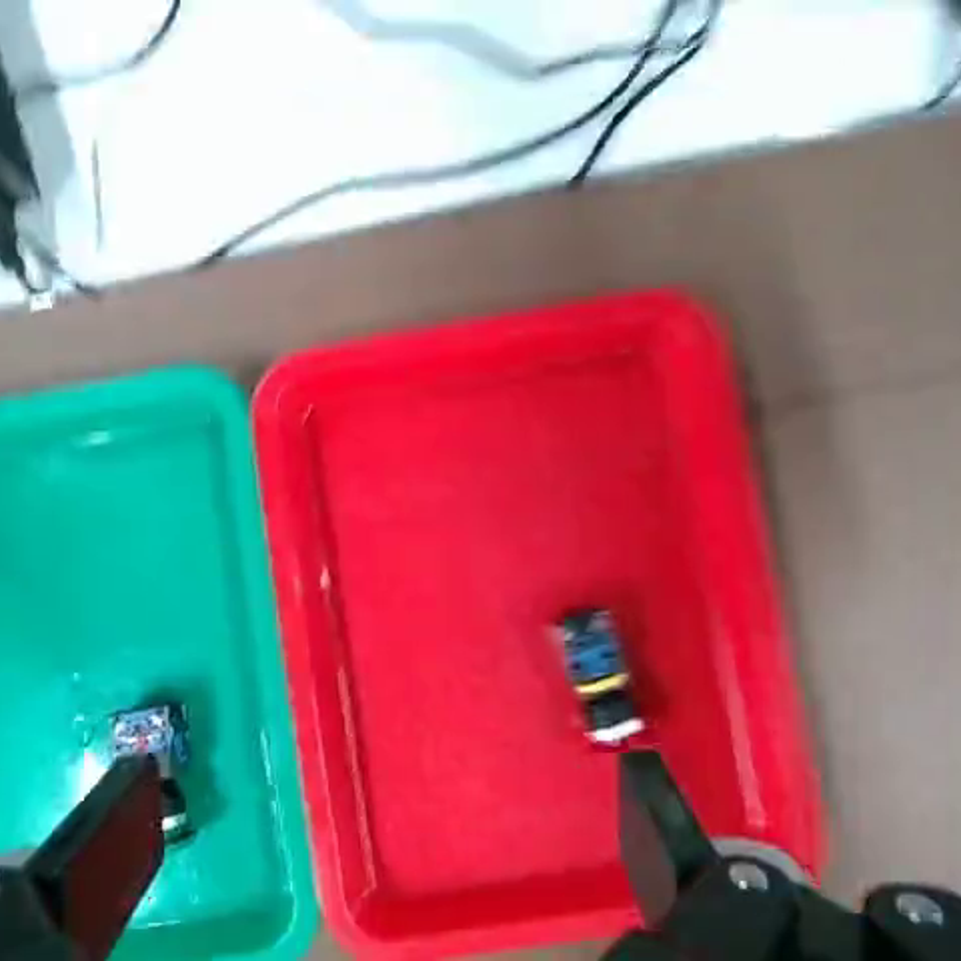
<question>What do the fingertips have to move, sideways, up/down and forward/back, to reach the red tray at [473, 481], in cm?</question>
<answer>right: 3 cm, up: 2 cm, forward: 30 cm</answer>
<question>In the direction the fingers point, how far is the green tray at [43, 561] ahead of the jaws, in cm?</question>
<answer>around 30 cm</answer>
<question>For alignment with the green tray at [43, 561], would you move the gripper left or right?</question>
<answer>left</answer>
